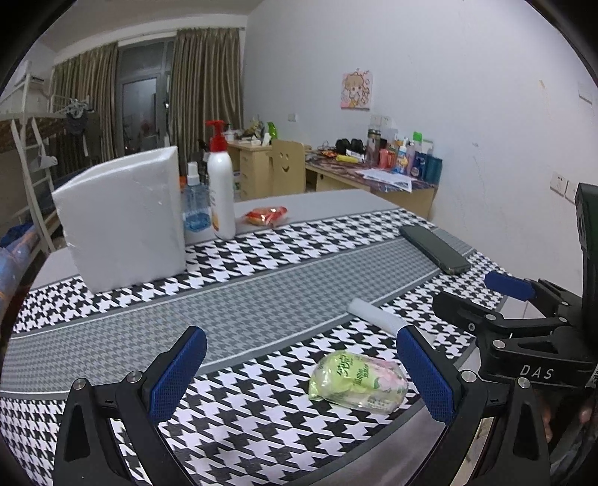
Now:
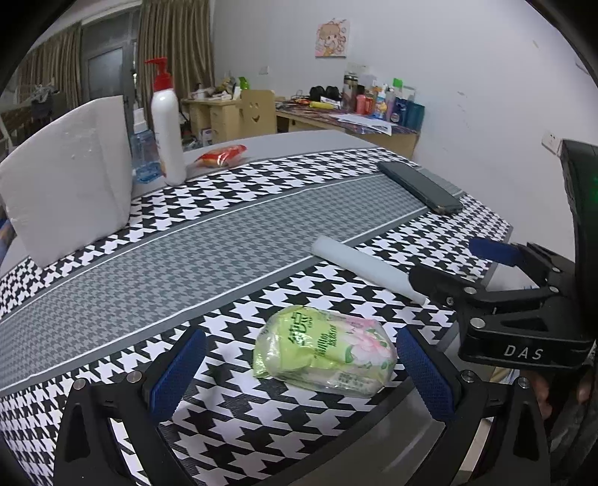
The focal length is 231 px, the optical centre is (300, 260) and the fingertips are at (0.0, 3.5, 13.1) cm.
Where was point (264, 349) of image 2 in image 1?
[320, 379]
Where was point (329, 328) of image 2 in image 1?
[363, 365]
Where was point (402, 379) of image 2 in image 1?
[412, 403]
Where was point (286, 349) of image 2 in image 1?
[335, 379]
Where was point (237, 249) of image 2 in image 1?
[289, 305]
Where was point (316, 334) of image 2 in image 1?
[355, 369]
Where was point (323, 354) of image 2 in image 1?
[360, 382]
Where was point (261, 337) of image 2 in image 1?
[317, 371]
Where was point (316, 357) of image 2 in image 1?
[354, 385]
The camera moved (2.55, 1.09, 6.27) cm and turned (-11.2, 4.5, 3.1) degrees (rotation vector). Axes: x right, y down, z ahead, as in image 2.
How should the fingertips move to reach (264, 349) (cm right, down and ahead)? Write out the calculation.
Match in image 1: (320, 379)
Lens distortion: too large to triangulate
Estimated depth ≈ 11.6 cm
Right of the camera ≈ -1.9 cm
Down from the camera ≈ 4.8 cm
From the fingertips = (right, down, depth) - fingertips = (-1.9, 4.8, 11.6) - (0.0, 3.5, 13.1) = (-1.9, 1.3, -1.5) cm
Would closing now pinch that exact spot? yes
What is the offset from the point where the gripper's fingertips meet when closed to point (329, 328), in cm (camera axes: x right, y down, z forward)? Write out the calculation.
Match in image 1: (363, 365)
Lens distortion: too large to triangulate
Estimated depth ≈ 12.4 cm
Right of the camera ≈ 1.6 cm
Down from the camera ≈ 3.8 cm
From the fingertips = (right, down, depth) - fingertips = (1.6, 3.8, 12.4) - (0.0, 3.5, 13.1) = (1.6, 0.3, -0.7) cm
Would closing now pinch that exact spot? yes
